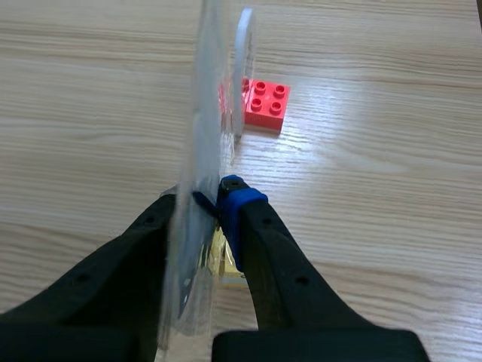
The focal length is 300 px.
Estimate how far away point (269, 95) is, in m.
0.247
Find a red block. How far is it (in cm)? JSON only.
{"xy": [266, 103], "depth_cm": 24.5}
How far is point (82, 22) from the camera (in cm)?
30.0
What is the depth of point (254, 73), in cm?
28.0
